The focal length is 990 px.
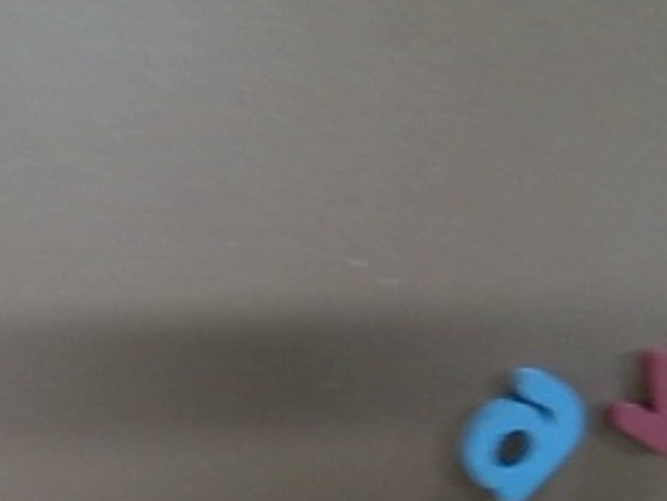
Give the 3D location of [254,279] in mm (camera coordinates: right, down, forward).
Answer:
(-21, 8, 256)

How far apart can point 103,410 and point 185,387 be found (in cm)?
2.2

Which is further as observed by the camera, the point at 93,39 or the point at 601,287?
the point at 601,287

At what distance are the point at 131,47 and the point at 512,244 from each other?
4.29 inches

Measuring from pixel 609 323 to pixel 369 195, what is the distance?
0.242 ft

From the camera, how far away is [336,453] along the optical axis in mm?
262

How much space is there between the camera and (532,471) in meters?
0.263

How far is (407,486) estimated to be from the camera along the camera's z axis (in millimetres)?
266

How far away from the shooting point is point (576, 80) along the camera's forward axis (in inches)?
10.55

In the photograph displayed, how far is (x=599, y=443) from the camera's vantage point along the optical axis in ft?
0.903

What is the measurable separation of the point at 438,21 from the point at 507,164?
0.130 ft

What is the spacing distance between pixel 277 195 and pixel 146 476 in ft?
0.264

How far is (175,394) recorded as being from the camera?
0.831 feet

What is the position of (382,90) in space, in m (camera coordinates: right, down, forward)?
(0.011, -0.039, 0.259)

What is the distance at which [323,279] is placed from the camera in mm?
259

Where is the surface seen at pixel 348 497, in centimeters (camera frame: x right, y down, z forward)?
(0.4, 6.7, 26.4)

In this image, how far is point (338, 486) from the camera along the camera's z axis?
0.263 meters

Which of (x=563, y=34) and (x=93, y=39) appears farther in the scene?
(x=563, y=34)

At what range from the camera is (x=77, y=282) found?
0.247m

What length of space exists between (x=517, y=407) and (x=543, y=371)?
1.4 cm

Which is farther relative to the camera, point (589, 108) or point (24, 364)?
point (589, 108)
